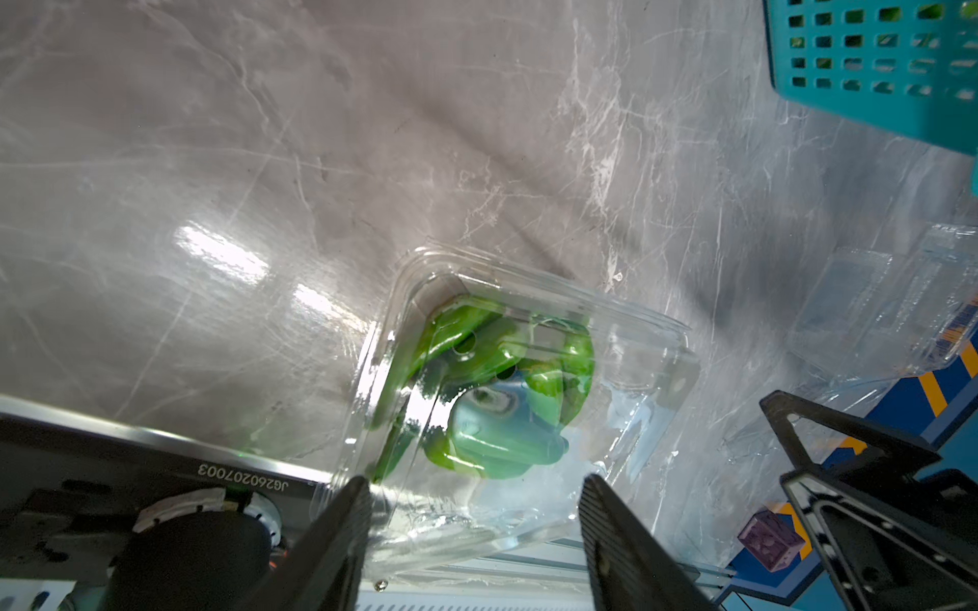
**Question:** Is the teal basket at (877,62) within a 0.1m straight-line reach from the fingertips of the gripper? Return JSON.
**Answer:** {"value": false}

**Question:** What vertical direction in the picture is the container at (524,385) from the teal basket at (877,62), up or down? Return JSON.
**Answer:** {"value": "down"}

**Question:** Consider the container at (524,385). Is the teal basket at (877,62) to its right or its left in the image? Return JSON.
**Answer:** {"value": "right"}

